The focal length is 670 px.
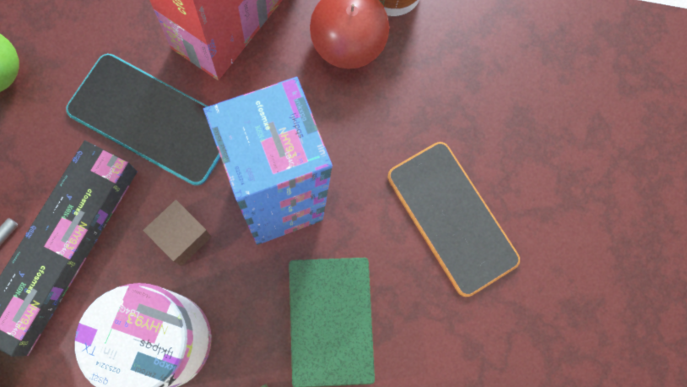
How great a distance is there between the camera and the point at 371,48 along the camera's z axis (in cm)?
63.2

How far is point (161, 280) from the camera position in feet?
2.046

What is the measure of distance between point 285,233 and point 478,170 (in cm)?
20.3

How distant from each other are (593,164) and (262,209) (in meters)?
0.366

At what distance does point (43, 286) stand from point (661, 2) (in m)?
1.382

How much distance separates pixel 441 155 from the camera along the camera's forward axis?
65.9 centimetres

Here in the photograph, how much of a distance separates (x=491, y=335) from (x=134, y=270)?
34.2 cm

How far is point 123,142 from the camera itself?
64.2 centimetres

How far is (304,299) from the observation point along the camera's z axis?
1.946 ft

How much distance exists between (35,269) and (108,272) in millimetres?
65

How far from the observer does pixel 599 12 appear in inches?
28.10

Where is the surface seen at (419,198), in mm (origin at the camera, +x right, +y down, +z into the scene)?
(74, 5, 648)

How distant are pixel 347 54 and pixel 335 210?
5.91 inches

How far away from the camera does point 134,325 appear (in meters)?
0.486

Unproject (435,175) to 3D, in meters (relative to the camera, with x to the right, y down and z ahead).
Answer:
(0.090, -0.018, 0.654)

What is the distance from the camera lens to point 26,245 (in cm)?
58.7

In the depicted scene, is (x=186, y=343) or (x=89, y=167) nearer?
(x=186, y=343)

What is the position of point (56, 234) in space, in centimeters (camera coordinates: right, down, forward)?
(-25.5, 3.6, 59.0)

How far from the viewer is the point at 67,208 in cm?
59.6
